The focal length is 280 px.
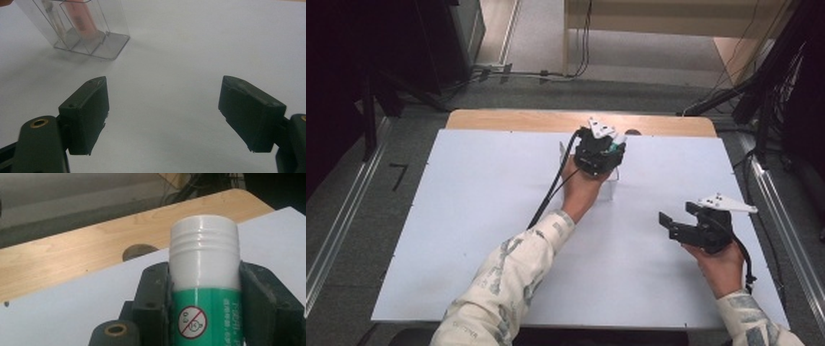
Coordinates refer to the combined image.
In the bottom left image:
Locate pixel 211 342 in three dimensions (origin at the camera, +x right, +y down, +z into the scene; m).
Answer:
(0.018, 0.026, 0.085)

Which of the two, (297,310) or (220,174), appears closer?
(297,310)

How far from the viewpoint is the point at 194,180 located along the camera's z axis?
1564 millimetres

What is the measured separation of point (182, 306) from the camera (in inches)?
3.62

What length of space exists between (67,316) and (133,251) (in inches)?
5.20

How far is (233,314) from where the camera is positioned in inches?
3.55

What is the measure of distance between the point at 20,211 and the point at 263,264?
1.581 m

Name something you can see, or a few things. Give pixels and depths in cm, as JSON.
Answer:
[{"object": "green-and-white glue stick", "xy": [205, 341], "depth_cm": 8.6}]

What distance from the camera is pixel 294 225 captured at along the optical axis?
38.6 cm

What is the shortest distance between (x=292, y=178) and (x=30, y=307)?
1.066 m

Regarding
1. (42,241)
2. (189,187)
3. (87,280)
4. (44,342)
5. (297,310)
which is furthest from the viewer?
(189,187)

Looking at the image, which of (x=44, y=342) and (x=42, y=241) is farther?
(x=42, y=241)

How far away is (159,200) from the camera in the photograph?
1.823 m

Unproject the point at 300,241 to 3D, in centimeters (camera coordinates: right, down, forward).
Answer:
(19.5, -2.3, 35.8)

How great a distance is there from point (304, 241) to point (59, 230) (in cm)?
135.3

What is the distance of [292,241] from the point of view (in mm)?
357

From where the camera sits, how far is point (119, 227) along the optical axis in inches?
15.37

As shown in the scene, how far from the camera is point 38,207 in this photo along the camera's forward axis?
1668 mm
